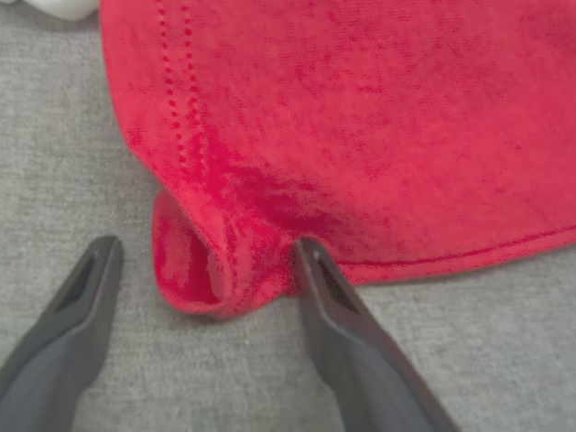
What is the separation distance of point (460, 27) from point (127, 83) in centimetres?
7.9

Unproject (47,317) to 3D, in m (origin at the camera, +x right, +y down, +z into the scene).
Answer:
(-0.042, 0.018, 0.073)

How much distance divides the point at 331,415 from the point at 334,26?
8.3cm

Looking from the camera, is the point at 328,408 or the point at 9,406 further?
the point at 328,408

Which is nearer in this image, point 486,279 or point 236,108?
point 236,108

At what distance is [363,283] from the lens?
0.111 metres

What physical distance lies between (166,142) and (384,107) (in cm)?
5.1

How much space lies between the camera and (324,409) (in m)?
0.092

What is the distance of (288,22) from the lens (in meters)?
0.099

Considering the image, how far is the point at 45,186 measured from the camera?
9.7 cm

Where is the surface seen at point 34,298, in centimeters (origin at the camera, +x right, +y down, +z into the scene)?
(-5.1, 1.7, 8.4)

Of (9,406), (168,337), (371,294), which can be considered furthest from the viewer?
(371,294)

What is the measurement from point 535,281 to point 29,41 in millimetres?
153

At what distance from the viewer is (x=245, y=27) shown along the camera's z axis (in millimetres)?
97

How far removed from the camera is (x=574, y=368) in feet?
0.376

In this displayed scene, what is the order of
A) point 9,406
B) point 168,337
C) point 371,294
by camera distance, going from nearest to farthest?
point 9,406
point 168,337
point 371,294

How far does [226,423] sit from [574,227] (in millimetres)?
104

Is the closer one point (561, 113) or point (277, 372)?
point (277, 372)

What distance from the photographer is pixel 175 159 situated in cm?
9.2

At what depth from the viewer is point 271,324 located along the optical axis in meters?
0.097

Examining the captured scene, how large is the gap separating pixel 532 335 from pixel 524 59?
0.225 ft

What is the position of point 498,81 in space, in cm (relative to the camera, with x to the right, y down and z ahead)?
(5.2, -3.3, 11.9)

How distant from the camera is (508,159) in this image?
4.75 inches
